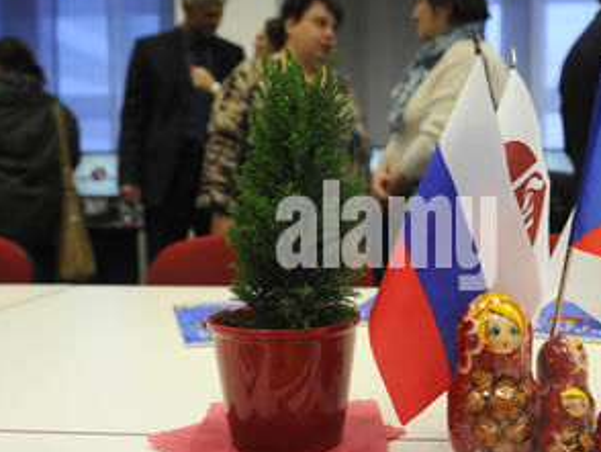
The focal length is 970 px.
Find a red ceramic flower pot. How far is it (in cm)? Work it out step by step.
Position in the image: (285, 385)
Edge pixels: (217, 313), (336, 444)
Size in pixels = √((336 − 217)² + (444 − 313)²) = 177 px
True size ≈ 11.8 cm
Depth = focal length × true size ÷ size in pixels = 970 × 11.8 ÷ 177 = 64.7 cm
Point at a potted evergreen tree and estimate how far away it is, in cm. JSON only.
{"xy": [281, 291], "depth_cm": 63.9}
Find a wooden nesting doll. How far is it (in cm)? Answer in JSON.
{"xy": [493, 391], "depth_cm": 61.9}
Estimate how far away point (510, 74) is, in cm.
72.1
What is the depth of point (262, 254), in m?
0.632
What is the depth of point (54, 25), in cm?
73.6
